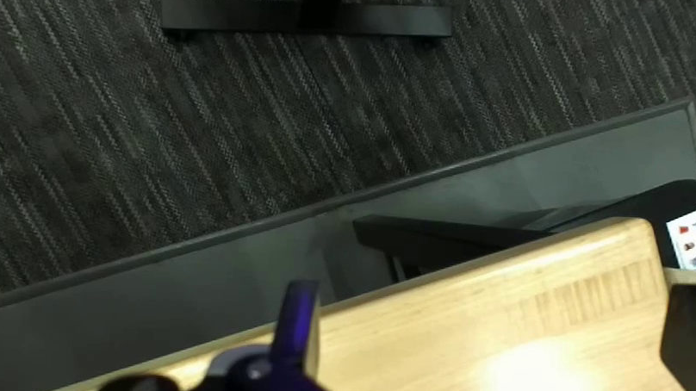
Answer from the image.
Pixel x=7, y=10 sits 1.26 metres from the camera.
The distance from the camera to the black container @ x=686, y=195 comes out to 0.90 metres.
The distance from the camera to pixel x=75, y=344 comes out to 1.27 metres.
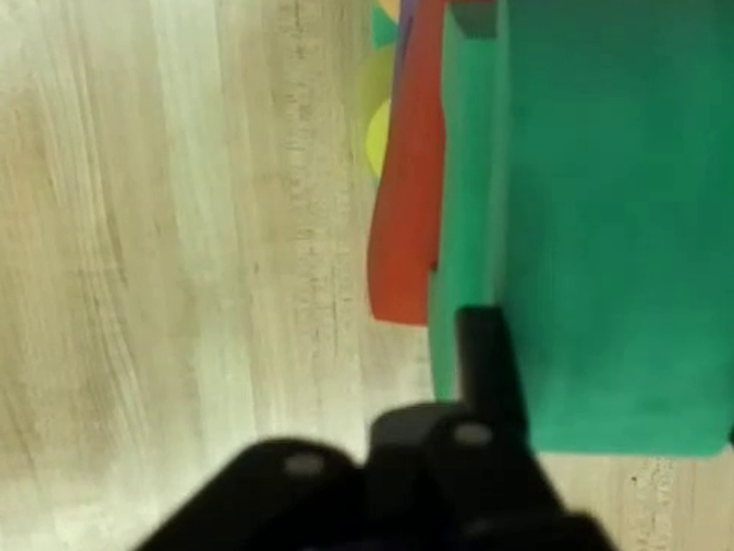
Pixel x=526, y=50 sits 0.16 metres from the camera.
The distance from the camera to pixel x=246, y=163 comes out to 0.52 metres.
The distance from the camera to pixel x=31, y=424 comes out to 0.56 metres.
